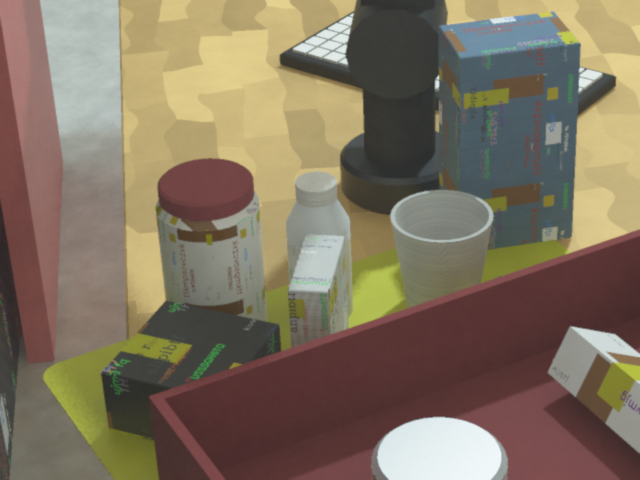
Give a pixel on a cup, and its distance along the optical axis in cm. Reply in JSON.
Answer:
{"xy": [440, 258], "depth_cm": 115.4}

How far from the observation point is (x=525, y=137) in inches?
48.47

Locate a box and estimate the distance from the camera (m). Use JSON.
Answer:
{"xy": [318, 290], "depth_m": 1.081}

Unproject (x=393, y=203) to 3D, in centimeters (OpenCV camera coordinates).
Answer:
(6.0, -3.0, 132.2)

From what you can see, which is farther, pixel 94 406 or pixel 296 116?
pixel 296 116

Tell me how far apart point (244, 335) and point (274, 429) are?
0.077 metres

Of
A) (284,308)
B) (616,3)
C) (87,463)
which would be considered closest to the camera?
(284,308)

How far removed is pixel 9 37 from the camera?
236.7 cm

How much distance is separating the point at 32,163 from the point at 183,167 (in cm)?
142.5

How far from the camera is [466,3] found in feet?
5.577

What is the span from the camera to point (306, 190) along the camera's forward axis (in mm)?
1148

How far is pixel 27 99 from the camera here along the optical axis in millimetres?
2550

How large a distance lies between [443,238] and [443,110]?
108 millimetres

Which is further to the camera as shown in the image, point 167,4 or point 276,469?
point 167,4

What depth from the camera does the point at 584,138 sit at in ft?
4.699

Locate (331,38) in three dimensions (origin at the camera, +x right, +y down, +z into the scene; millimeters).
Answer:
(11, -201, 1601)

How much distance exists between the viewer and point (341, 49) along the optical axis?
1.574 meters

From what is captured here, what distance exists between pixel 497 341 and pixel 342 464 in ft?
0.493

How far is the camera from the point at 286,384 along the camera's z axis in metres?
1.048
